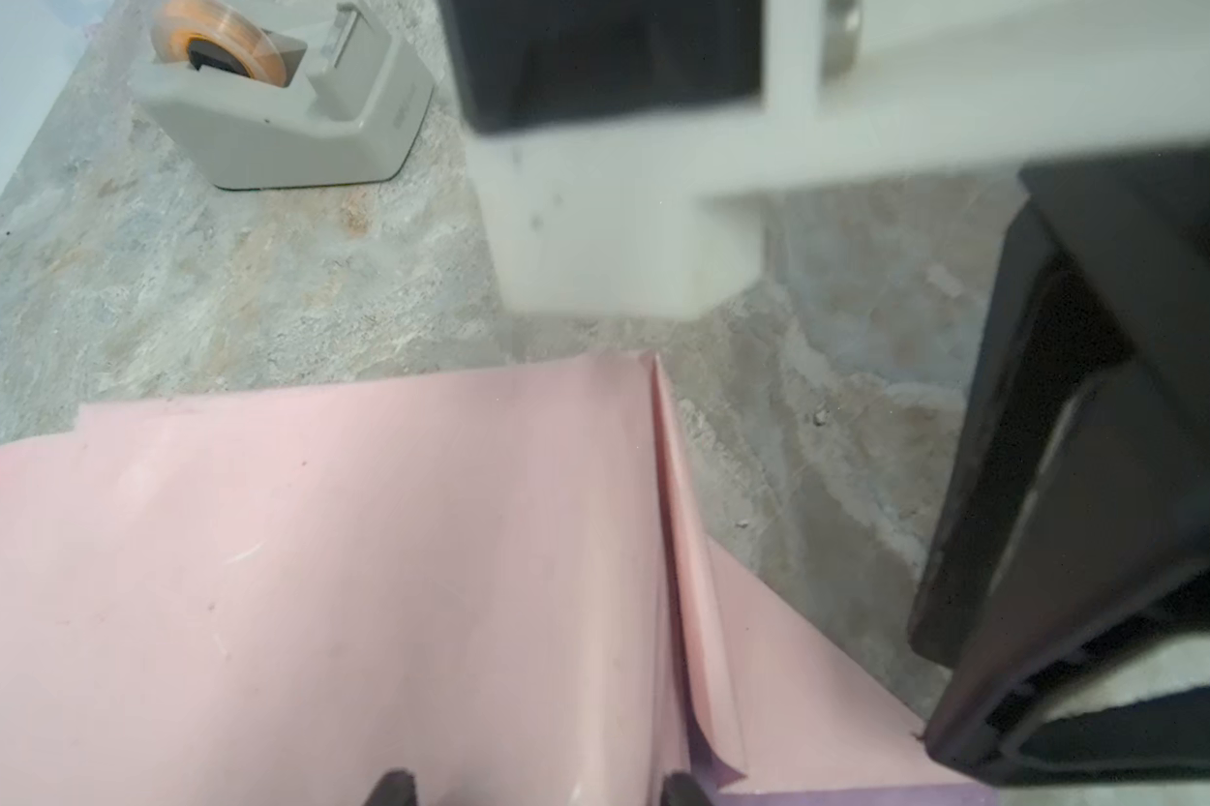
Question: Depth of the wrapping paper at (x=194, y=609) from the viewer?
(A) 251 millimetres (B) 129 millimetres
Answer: B

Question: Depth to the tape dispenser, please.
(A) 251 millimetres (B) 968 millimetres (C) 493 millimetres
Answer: A

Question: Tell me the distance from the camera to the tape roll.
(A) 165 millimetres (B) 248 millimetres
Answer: B

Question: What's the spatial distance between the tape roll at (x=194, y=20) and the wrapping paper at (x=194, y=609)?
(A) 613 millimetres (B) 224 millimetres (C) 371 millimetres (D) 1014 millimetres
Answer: B

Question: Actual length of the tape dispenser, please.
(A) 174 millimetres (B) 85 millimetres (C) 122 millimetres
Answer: C

